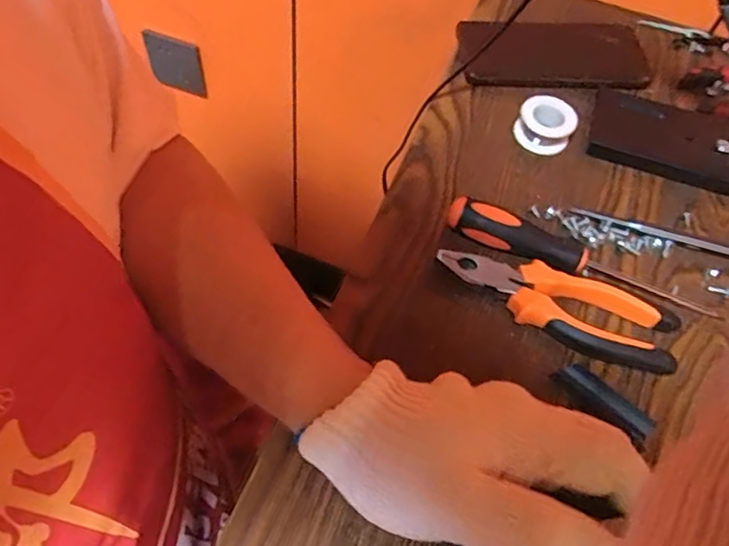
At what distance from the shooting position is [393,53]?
796 mm

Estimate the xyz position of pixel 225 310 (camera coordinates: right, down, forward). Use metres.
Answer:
(-0.074, 0.020, 0.317)

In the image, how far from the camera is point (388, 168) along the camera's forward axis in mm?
551

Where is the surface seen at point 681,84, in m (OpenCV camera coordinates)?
(0.265, -0.159, 0.506)

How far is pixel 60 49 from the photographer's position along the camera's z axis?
25.1 cm

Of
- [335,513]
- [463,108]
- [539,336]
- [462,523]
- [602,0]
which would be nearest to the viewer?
[462,523]

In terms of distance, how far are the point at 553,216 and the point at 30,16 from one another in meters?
0.333

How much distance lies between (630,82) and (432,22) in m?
0.313

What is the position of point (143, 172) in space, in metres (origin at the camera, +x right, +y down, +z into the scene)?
(-0.122, -0.056, 0.331)

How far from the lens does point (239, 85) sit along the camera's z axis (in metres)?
0.861

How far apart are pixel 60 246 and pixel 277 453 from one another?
0.165m

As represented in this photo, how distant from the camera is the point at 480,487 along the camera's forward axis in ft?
0.779

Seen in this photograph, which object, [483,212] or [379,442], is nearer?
[379,442]

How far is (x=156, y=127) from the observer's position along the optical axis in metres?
0.344

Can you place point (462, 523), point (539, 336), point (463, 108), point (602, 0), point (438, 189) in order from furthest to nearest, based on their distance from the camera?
point (602, 0)
point (463, 108)
point (438, 189)
point (539, 336)
point (462, 523)

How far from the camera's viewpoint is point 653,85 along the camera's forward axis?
494 millimetres

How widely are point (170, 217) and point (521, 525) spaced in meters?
0.229

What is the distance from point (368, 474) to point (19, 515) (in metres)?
0.133

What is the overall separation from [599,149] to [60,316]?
1.287 ft

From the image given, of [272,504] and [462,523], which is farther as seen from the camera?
[272,504]

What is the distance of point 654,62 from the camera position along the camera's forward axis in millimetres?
523

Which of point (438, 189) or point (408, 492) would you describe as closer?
point (408, 492)

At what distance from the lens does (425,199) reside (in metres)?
0.435
